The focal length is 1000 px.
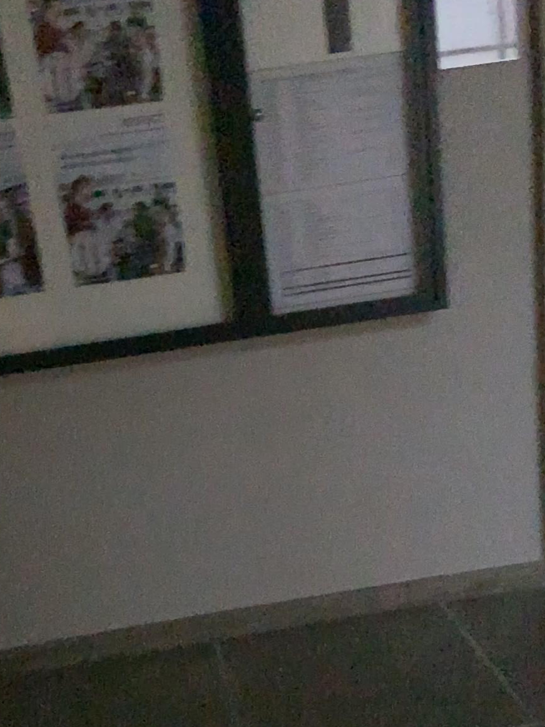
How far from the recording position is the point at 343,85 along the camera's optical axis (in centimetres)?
263

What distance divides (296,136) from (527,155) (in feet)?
2.11

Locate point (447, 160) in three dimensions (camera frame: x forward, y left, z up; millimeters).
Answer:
(2723, -466, 541)

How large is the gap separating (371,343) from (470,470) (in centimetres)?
50

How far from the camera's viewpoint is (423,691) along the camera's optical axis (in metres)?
2.49

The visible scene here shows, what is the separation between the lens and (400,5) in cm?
261

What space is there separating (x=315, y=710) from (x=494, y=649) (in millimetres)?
533

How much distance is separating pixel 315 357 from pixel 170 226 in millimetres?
544

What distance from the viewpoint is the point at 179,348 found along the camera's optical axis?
106 inches

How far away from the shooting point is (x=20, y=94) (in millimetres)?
2475

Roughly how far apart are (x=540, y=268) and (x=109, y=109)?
1280mm

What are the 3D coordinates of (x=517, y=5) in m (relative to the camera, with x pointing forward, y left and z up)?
(2.67, -0.63, 0.93)

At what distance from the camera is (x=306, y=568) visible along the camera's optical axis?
2.90 metres

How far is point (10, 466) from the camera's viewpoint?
2.68 metres

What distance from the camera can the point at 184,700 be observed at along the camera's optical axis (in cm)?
254

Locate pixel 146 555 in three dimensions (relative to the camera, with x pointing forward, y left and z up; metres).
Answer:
(2.80, 0.36, -0.55)

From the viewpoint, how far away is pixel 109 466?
8.96ft
